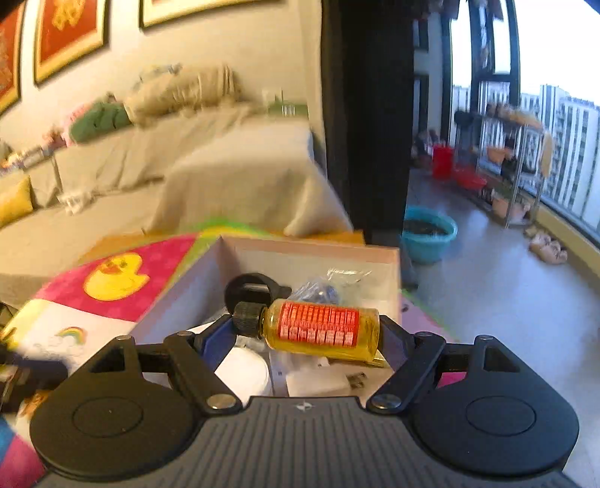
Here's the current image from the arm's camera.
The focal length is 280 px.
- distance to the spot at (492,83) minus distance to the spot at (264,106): 733 millimetres
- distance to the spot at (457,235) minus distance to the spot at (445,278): 338 millimetres
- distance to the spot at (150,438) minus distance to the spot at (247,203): -401 millimetres
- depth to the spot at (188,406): 52 millimetres
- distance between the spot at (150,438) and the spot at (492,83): 2991 millimetres
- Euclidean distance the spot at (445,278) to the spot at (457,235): 496 millimetres
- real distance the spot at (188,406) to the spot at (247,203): 411 millimetres
